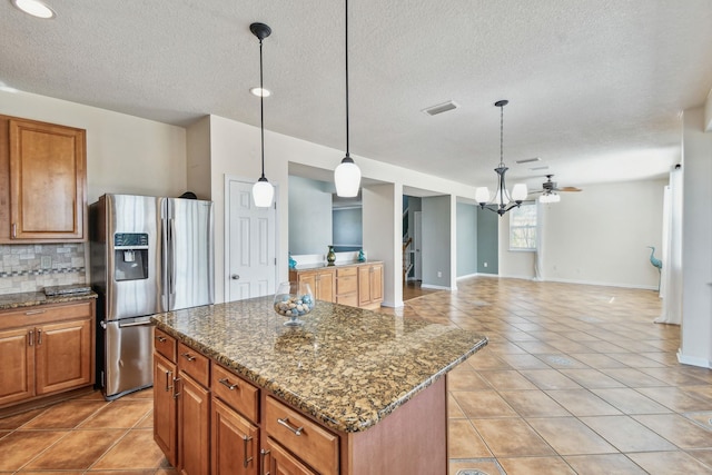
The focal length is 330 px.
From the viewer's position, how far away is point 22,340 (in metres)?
2.46

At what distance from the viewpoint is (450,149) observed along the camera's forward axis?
191 inches

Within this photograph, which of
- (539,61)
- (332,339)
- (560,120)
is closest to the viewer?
(332,339)

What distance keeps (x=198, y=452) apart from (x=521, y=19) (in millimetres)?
2856

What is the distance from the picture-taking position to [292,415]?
109 cm

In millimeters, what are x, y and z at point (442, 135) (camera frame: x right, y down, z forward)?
(1076, -1277, 4133)

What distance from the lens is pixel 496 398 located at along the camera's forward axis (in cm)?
276

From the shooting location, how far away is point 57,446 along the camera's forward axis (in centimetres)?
216

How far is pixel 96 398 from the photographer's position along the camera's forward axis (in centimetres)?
280

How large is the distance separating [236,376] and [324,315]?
81cm

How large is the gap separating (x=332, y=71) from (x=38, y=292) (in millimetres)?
3123

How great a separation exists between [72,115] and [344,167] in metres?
3.06

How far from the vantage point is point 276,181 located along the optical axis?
3.94 meters

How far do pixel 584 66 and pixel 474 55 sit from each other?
2.90 ft

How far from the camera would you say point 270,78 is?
2.63m

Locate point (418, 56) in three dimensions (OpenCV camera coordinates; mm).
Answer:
(437, -1260, 2301)

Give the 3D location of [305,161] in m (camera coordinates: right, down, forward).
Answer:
(-0.66, -0.99, 4.34)

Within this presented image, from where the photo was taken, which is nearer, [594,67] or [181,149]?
[594,67]

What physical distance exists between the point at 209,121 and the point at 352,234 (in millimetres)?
7634

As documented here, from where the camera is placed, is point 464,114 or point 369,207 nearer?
point 464,114

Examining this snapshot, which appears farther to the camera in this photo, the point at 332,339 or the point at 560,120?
the point at 560,120

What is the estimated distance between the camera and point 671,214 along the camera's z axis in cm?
467

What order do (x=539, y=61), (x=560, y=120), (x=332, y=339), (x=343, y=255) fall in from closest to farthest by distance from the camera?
(x=332, y=339)
(x=539, y=61)
(x=560, y=120)
(x=343, y=255)
